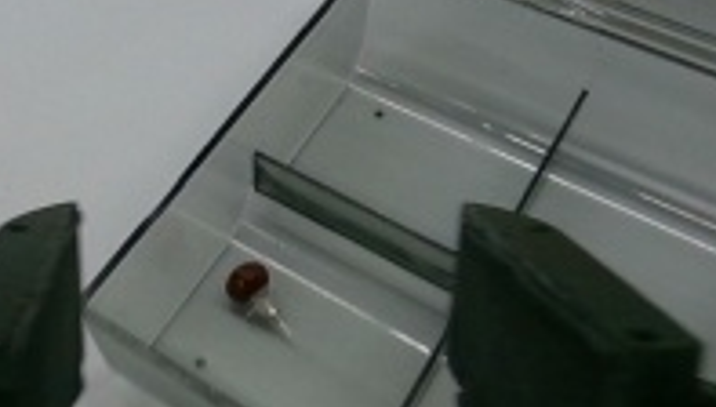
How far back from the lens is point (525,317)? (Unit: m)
0.09 m

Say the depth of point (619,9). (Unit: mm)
197 mm

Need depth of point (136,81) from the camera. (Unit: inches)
9 in

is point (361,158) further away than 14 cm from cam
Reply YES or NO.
YES

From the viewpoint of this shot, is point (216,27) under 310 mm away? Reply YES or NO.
YES

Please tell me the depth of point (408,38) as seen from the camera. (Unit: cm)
22 cm

